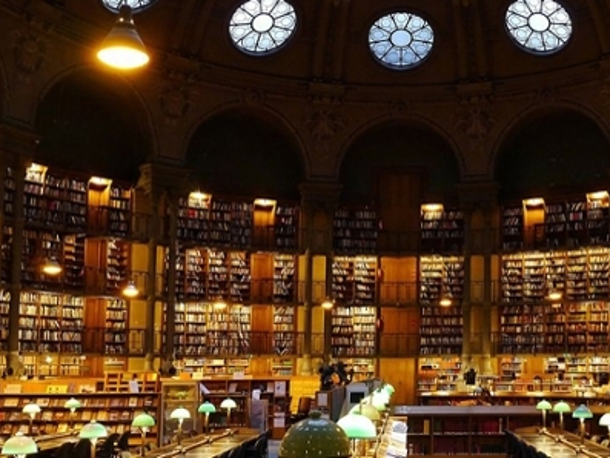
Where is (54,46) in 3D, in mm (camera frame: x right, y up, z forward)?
(-5252, 3831, 24166)

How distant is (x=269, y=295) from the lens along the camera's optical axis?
28311 mm

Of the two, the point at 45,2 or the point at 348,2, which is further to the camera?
the point at 348,2

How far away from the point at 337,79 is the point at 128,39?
20716mm

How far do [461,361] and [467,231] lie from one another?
333 centimetres

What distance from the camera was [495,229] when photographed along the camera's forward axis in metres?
28.5

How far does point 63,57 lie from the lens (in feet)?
80.0

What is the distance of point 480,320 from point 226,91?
8.51m

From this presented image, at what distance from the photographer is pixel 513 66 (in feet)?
92.0

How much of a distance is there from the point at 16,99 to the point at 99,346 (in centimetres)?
592

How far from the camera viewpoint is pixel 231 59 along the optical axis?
91.7 feet

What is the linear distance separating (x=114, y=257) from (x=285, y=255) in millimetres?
4514

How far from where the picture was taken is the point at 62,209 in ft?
83.0

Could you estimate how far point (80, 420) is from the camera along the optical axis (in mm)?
20200

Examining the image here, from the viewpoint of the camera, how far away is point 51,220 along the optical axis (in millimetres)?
25014

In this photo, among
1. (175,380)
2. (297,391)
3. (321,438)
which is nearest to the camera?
(321,438)

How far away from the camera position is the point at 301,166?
28.7m

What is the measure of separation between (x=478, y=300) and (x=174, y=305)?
7.57m

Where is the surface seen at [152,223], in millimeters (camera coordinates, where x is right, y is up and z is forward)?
(-3552, 126, 26752)

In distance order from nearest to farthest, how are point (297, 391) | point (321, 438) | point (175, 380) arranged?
point (321, 438)
point (175, 380)
point (297, 391)

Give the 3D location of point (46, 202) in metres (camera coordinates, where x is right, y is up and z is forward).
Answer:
(-5.61, 0.59, 25.05)

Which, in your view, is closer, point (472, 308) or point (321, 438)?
point (321, 438)

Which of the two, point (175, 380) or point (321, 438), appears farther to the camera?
point (175, 380)
